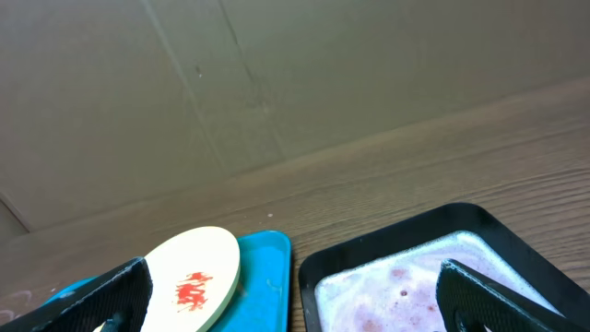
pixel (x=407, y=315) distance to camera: 250 mm.
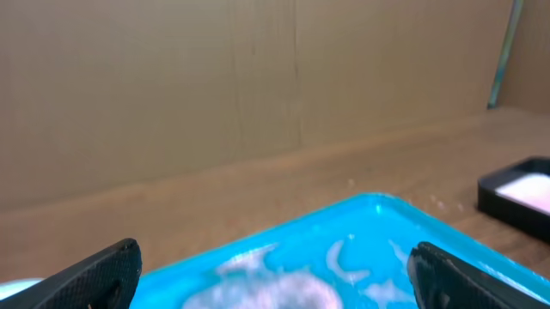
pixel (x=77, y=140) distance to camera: 533 mm.
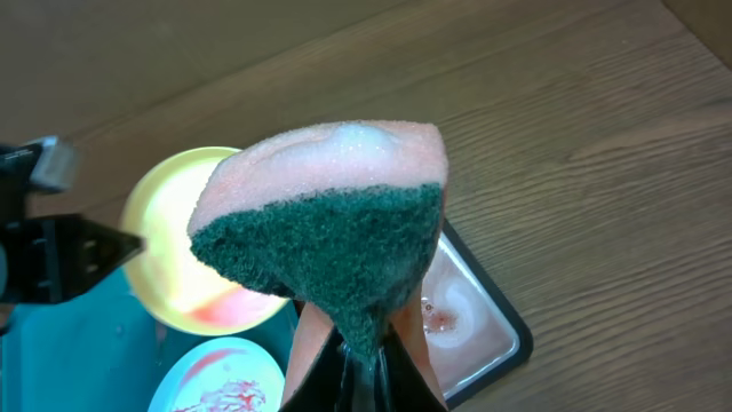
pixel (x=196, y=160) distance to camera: 374 mm.
